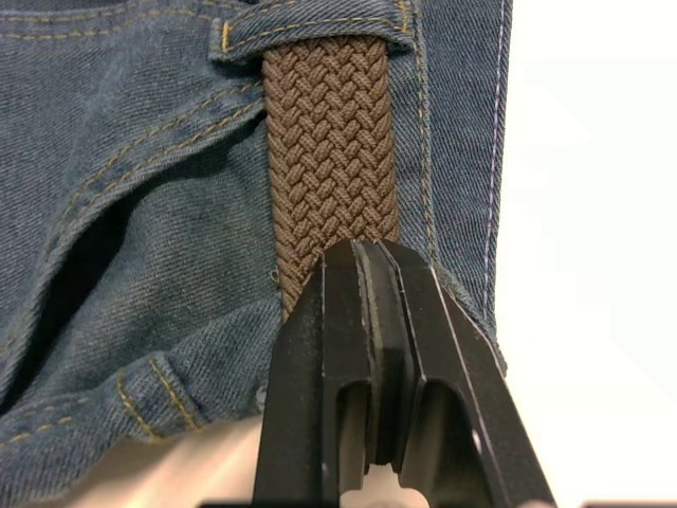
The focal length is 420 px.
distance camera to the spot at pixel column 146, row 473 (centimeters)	9
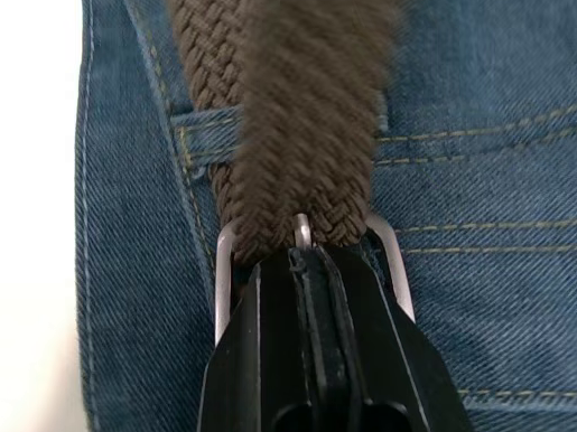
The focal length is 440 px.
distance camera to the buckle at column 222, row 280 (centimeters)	9
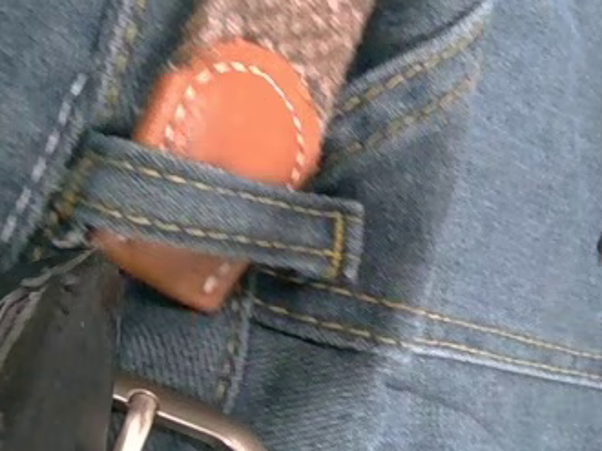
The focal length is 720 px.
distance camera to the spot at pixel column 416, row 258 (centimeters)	12
